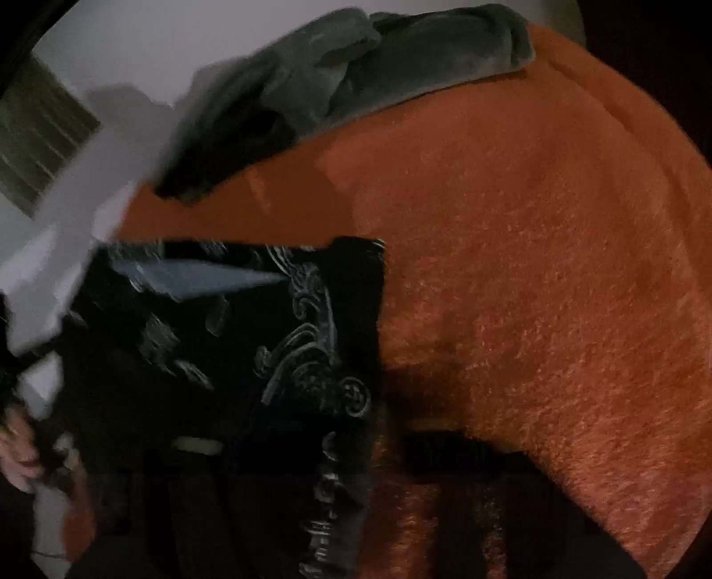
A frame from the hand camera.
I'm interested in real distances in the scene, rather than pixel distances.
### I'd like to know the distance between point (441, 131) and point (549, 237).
12.6 cm.

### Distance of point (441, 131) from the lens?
18.1 cm.

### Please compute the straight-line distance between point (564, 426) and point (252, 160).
36.3 cm.

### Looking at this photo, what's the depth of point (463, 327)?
12.2 cm.

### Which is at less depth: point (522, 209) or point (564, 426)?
Point (564, 426).

